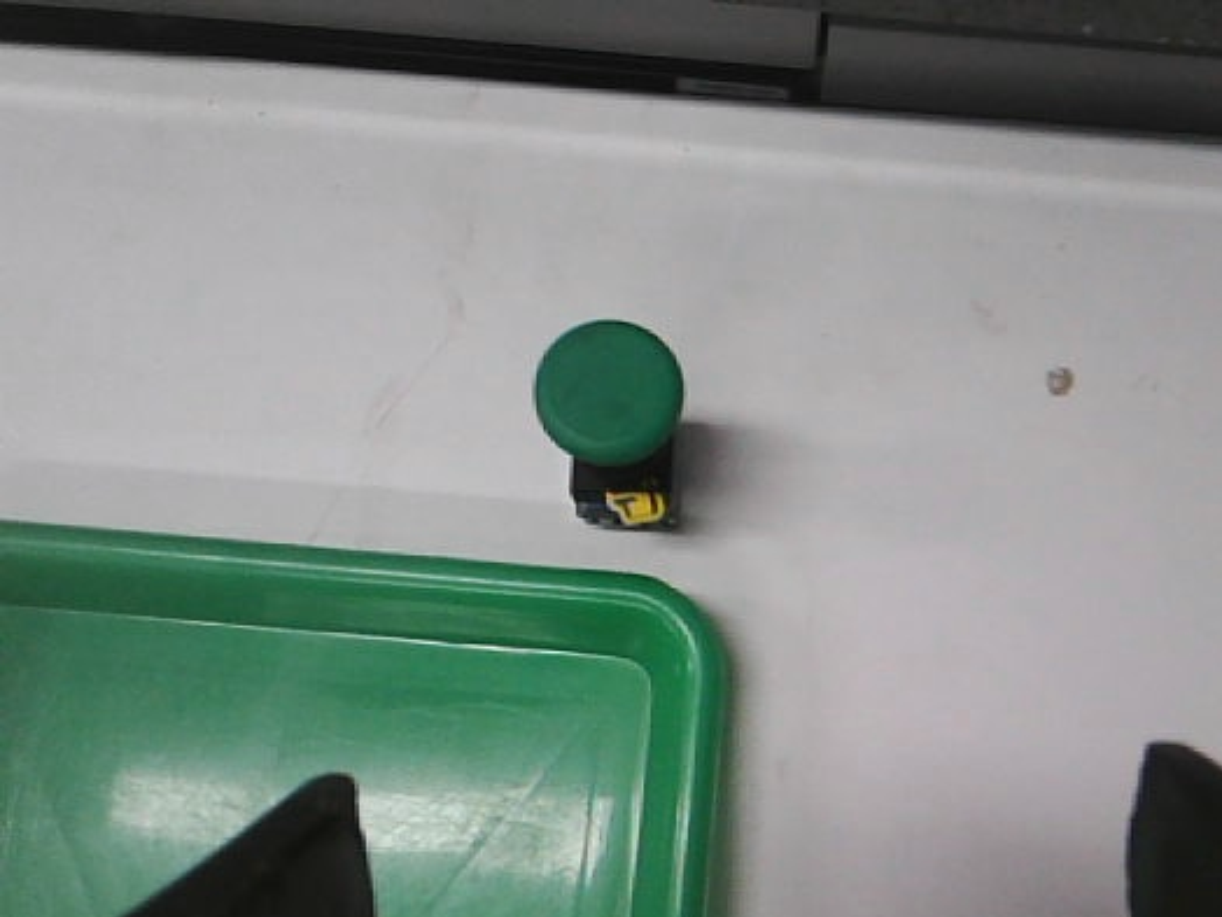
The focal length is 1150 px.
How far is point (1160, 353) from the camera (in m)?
0.377
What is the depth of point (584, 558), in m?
0.355
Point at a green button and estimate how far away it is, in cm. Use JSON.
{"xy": [609, 386], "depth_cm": 29.0}
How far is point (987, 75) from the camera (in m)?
0.384
